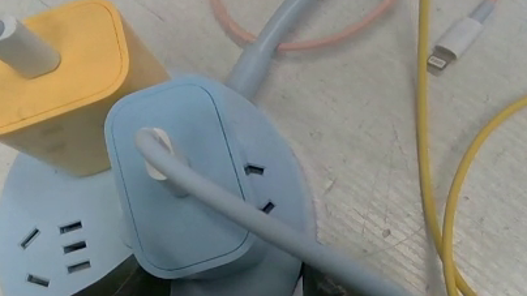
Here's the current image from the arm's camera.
Hooking the yellow plug and towing it rightward across the picture would take it which way, toward the centre or away from the centre?
Toward the centre
From the camera's own point of view, is the white connector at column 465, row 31 toward its left or right?
Right
Suppose a bug flipped the camera feed horizontally. Would the white connector then show up to the left or right of the yellow plug?
Left
